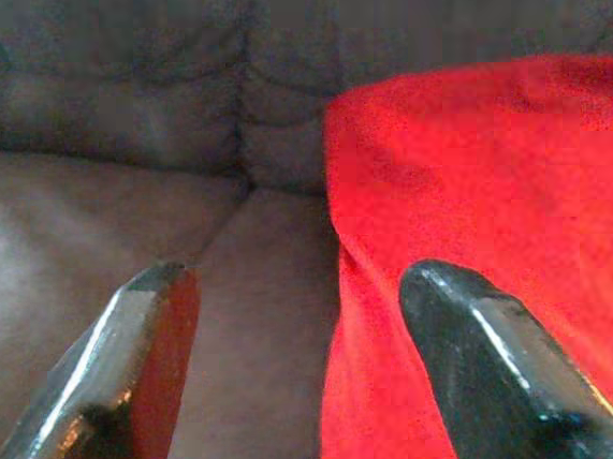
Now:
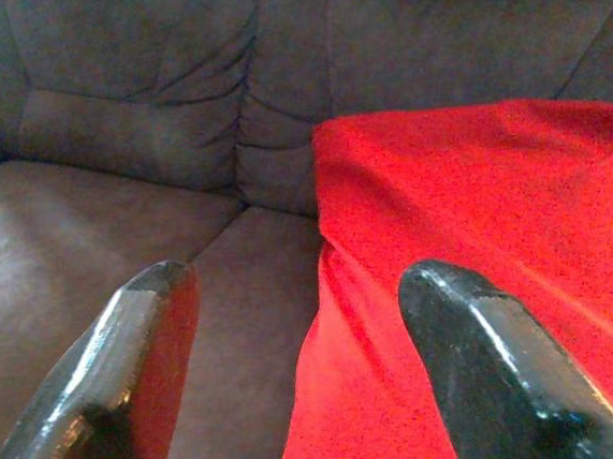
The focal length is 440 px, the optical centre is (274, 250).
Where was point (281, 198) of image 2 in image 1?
[291, 178]
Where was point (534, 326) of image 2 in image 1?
on the gripper
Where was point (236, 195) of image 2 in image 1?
[243, 177]
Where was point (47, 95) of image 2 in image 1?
[32, 80]
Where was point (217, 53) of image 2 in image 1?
[212, 22]
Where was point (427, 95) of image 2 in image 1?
[447, 58]
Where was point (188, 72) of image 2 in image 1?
[182, 46]
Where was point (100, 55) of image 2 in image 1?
[85, 32]
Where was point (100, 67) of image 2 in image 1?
[86, 45]
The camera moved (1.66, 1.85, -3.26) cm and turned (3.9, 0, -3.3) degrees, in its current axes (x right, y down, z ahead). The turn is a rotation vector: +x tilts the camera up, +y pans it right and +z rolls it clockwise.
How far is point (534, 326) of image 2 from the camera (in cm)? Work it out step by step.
In image 1: it moves with the camera, so can't triangulate
Depth ≈ 6.9 cm
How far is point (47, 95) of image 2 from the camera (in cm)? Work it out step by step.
In image 1: (32, 80)
Lens distortion: small
With the camera's turn undone = (32, 80) rotated by (-3.9, 0, 3.3) degrees = (47, 100)
Parallax in y = 100 - 95 = 5 px, too small to triangulate
Depth ≈ 70.9 cm
